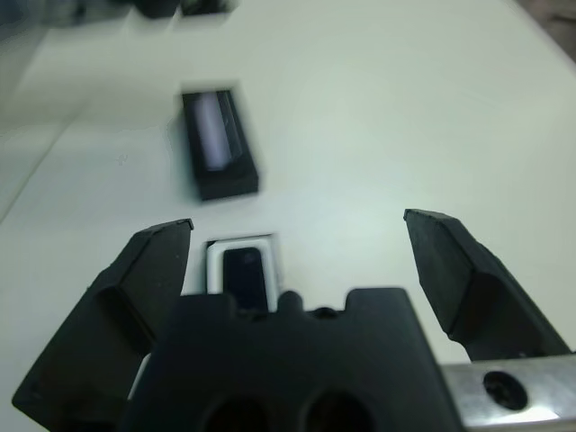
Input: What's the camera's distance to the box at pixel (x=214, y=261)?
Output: roughly 17.3 cm
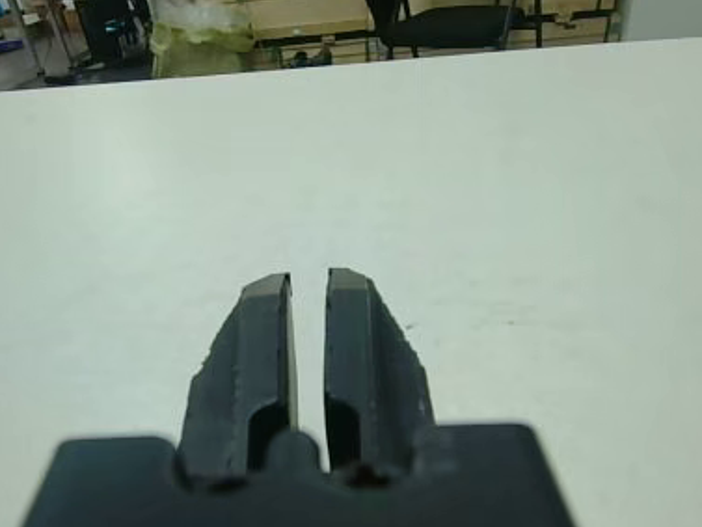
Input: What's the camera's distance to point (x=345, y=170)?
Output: roughly 35.2 cm
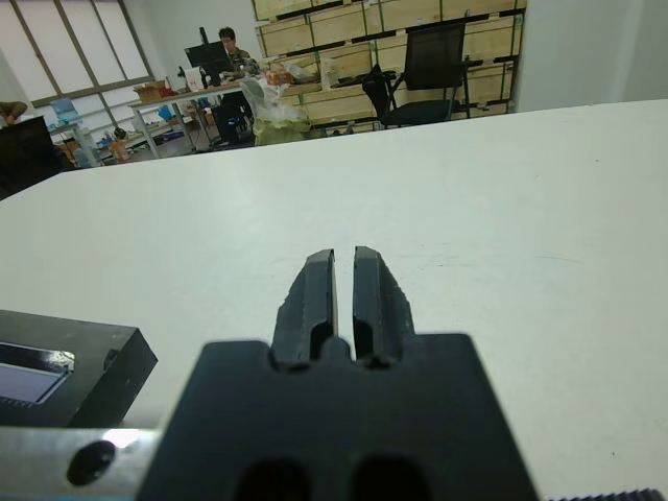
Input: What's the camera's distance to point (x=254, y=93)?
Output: roughly 234.0 cm
